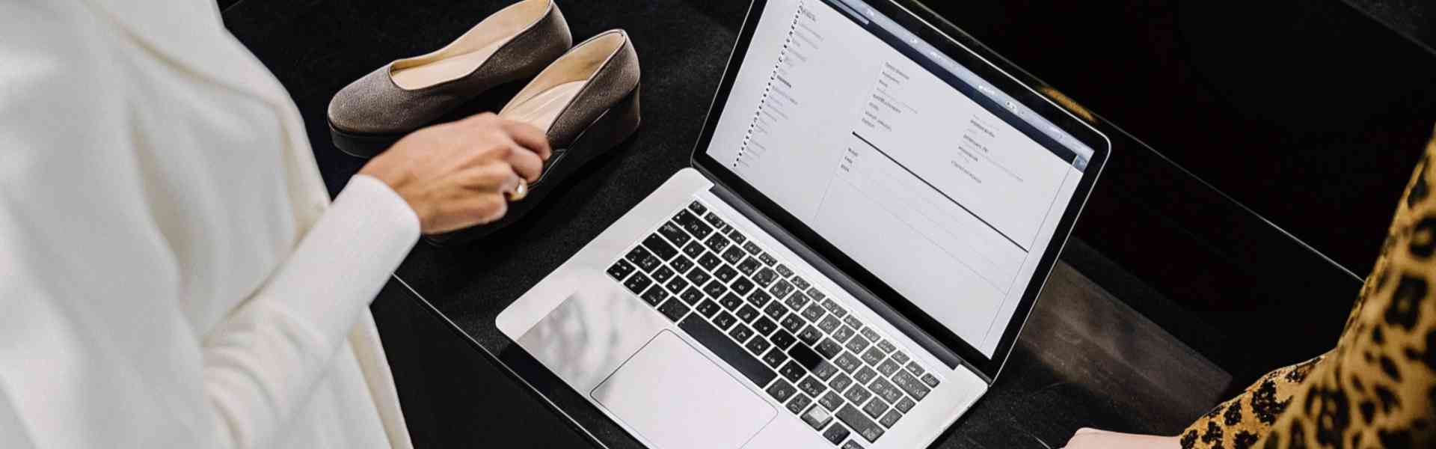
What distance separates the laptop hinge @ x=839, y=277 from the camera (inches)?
73.1
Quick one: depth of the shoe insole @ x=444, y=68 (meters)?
2.003
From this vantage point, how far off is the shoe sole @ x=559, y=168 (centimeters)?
191.8
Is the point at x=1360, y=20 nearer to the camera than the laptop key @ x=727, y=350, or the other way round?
point at x=1360, y=20
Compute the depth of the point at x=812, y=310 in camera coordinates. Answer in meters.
1.838
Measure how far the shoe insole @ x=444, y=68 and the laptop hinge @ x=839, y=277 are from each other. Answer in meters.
0.419
